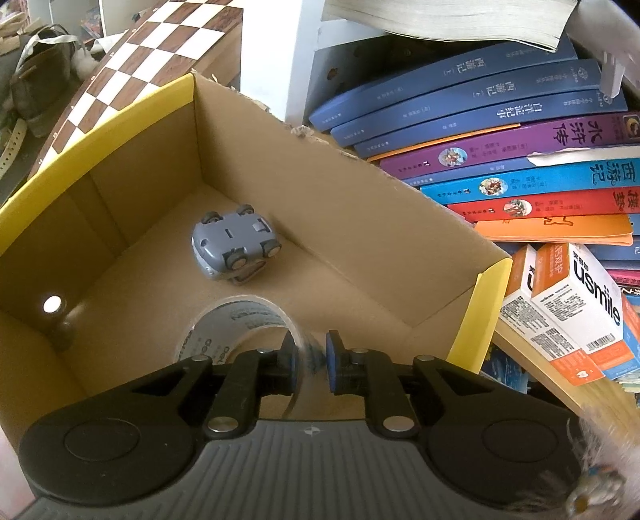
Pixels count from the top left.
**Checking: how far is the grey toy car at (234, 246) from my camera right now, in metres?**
0.185 metres.

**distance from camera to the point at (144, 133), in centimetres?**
16.4 centimetres.

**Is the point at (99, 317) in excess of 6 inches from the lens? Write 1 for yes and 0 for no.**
1

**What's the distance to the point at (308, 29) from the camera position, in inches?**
4.5 inches.

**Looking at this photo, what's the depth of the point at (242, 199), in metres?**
0.243 metres.

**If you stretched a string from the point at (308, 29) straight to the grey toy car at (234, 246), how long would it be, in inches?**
5.3 inches.

